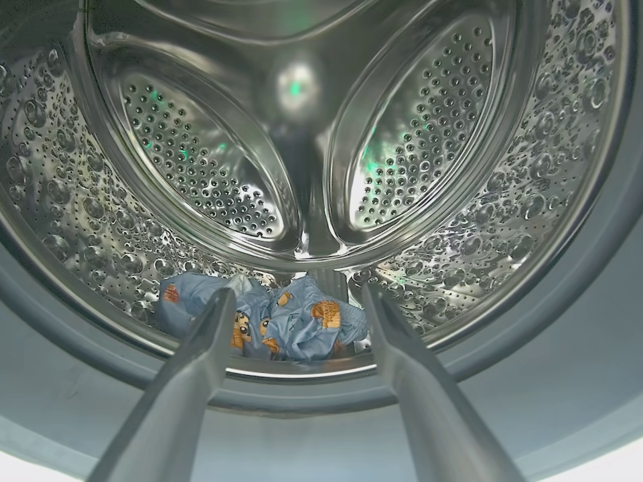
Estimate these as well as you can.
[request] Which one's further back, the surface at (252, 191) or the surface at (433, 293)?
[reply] the surface at (252, 191)
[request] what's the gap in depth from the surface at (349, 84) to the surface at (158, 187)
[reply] ~0.089 meters
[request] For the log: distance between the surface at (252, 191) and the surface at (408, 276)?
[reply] ~0.250 meters
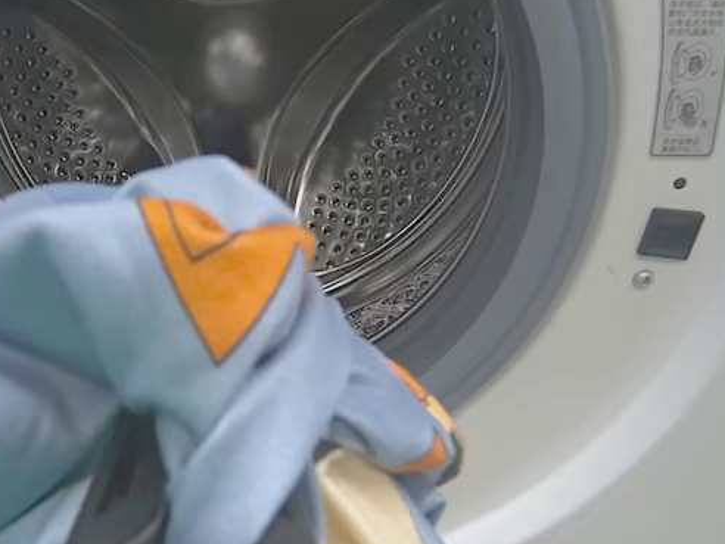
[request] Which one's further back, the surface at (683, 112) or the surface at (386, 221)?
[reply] the surface at (386, 221)
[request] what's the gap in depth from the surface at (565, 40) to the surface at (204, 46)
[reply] ~0.316 meters
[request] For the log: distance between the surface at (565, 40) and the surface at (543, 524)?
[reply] ~0.238 meters
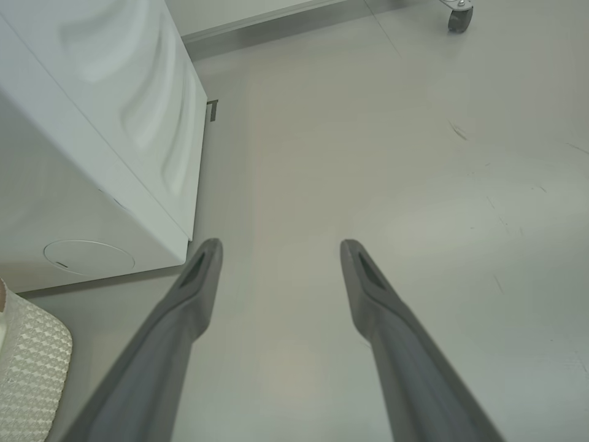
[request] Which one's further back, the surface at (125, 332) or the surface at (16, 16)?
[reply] the surface at (125, 332)
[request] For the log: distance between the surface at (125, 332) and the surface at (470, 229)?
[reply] ~0.526 meters
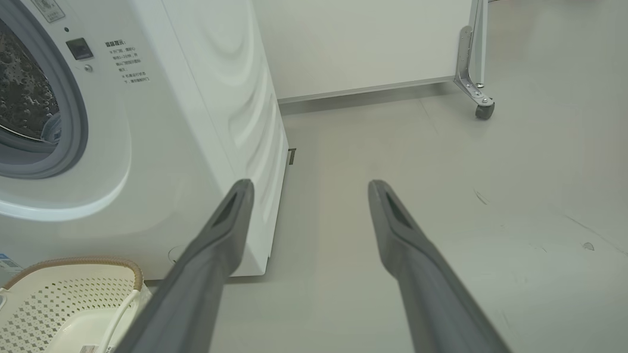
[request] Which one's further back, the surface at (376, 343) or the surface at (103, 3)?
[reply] the surface at (376, 343)
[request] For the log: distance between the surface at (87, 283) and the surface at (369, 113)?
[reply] ~1.005 meters
